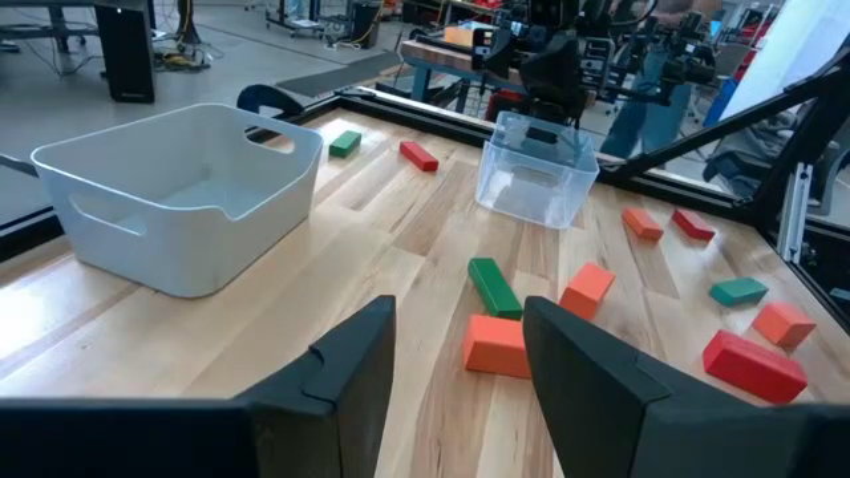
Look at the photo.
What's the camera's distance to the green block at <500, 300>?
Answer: 36.5cm.
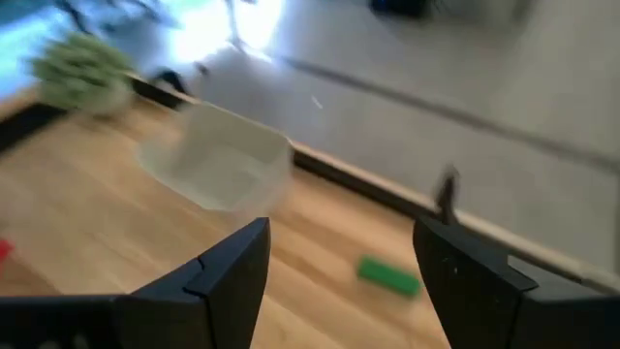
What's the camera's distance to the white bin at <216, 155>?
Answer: 52.0cm.
